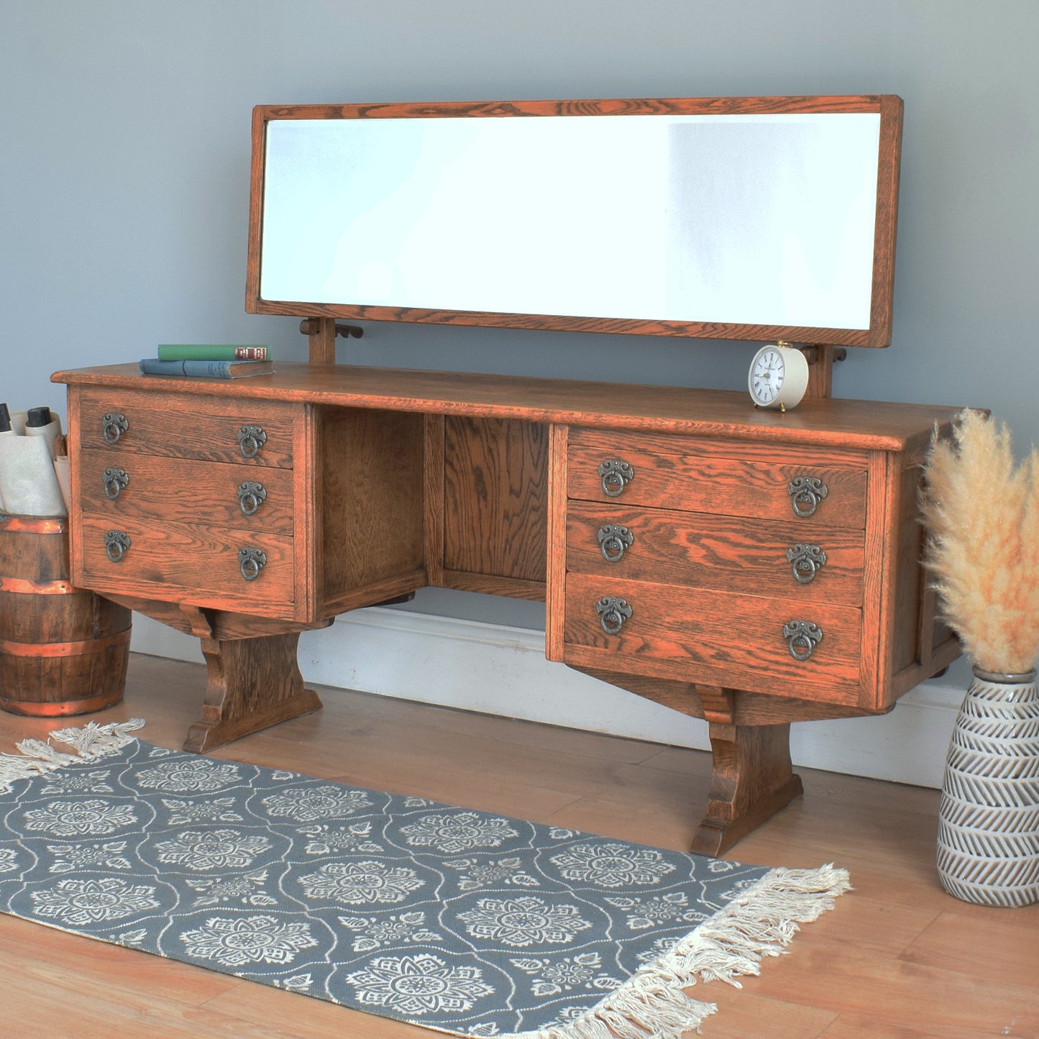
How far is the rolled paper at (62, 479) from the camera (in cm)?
268.6
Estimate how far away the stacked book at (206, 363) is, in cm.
251.8
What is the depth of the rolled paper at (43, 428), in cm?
275.8
